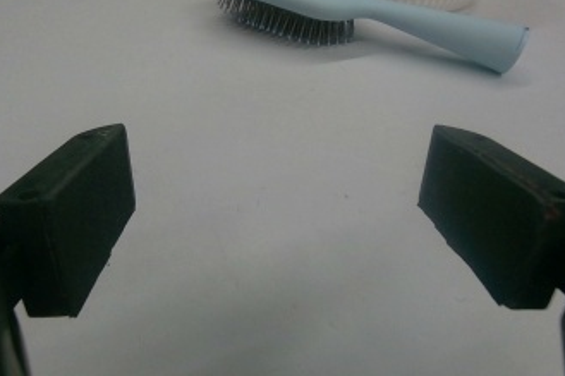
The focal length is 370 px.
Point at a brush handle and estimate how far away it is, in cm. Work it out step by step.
Location: (486, 40)
Edges: (389, 25), (520, 51)
Apparent size = √((520 - 389)² + (51 - 25)²) = 134 px
Real size ≈ 8.3 cm
Depth = focal length × real size / apparent size = 370 × 8.3 / 134 = 22.9 cm
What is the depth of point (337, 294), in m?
0.140
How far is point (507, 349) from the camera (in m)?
0.127
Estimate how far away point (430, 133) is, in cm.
20.8
